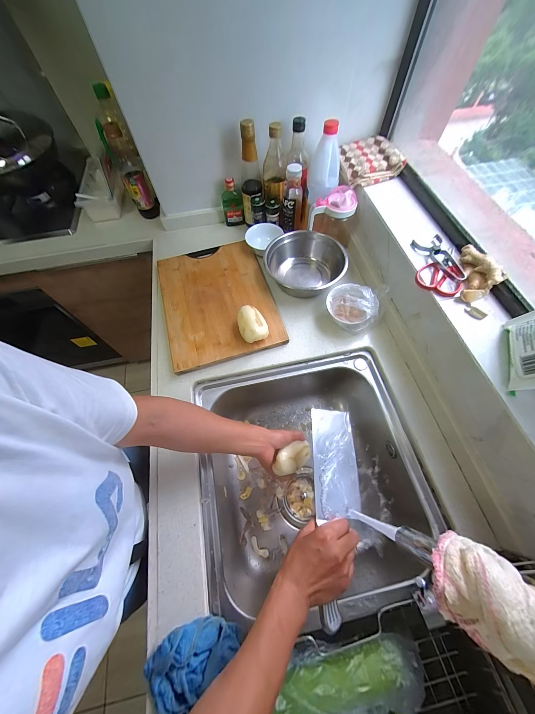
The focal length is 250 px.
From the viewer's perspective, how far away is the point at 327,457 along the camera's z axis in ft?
1.419

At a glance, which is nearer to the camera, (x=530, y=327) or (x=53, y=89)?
(x=530, y=327)

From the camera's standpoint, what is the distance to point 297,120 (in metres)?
0.585

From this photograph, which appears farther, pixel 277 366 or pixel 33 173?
pixel 33 173

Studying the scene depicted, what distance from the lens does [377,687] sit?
35.6 cm

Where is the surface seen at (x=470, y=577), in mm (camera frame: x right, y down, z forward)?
(147, 159, 178)

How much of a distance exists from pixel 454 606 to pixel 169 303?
703 mm

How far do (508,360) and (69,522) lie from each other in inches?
24.22

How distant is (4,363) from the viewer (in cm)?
18.8

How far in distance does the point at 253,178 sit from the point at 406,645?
3.518 feet

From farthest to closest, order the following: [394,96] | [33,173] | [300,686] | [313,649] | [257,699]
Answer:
[33,173] → [394,96] → [313,649] → [300,686] → [257,699]

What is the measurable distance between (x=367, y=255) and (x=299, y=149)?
0.327m

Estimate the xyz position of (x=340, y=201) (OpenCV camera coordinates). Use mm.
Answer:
(188, -403, 637)

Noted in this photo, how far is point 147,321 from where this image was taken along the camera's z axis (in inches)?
47.14

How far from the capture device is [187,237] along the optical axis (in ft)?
2.787

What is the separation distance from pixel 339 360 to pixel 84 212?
0.983 meters

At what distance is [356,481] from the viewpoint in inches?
16.89

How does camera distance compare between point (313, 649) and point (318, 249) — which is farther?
point (318, 249)

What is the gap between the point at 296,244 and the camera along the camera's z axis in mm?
701

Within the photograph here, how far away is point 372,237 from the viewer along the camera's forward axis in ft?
2.068

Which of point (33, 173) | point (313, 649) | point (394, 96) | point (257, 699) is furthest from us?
point (33, 173)

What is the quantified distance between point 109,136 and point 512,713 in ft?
4.842

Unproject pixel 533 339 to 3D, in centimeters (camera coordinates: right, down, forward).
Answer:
(40.6, -2.7, 37.6)
